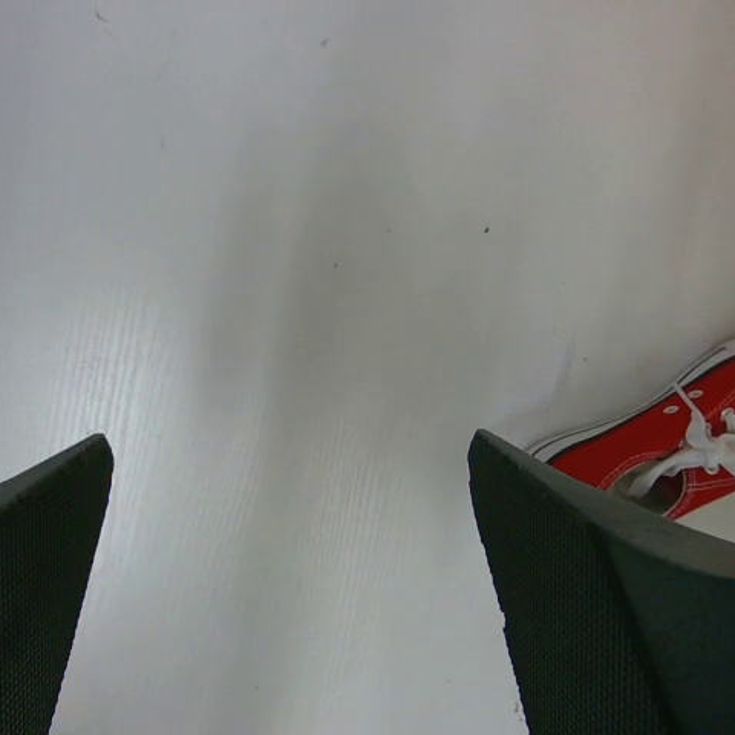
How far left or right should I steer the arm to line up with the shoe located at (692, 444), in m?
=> 0.236 metres right
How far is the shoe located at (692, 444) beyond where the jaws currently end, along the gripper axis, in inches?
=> ~4.2 inches
